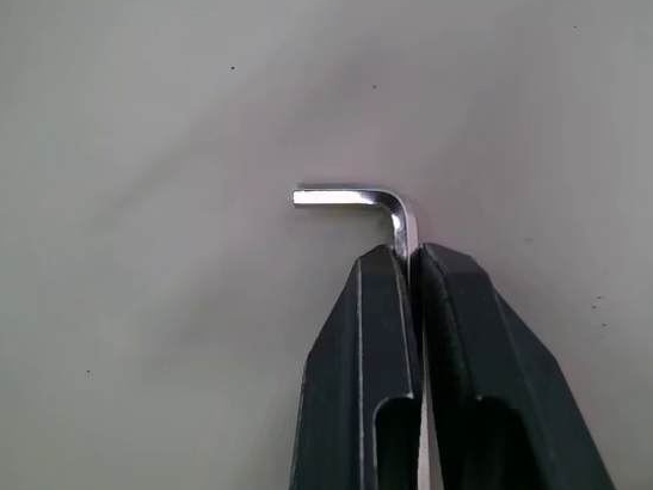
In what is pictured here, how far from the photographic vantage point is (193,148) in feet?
0.395

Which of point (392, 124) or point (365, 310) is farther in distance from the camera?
point (392, 124)

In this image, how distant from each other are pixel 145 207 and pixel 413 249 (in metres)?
0.068

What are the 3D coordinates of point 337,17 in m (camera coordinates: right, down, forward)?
(0.003, -0.060, 0.123)

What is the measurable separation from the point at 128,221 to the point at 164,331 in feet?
0.098

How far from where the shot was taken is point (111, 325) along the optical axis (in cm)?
11.1

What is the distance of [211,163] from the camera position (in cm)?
11.8

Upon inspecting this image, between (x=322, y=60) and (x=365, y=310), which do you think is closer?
(x=365, y=310)

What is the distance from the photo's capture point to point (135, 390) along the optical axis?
0.106 m

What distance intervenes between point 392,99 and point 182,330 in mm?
73

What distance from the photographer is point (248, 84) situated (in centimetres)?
12.2

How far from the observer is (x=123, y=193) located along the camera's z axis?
121 mm

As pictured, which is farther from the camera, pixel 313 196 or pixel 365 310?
pixel 313 196

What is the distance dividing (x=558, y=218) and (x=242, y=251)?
7.0 centimetres

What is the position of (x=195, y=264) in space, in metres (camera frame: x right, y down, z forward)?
(-0.031, 0.005, 0.112)

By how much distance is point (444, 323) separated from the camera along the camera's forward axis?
0.072m

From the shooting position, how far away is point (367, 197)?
0.326 ft

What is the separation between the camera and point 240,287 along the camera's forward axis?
0.108 meters

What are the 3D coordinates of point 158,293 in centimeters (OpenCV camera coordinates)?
(-3.9, 1.1, 11.1)

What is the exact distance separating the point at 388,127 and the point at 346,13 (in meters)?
0.036

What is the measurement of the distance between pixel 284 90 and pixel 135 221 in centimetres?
5.0
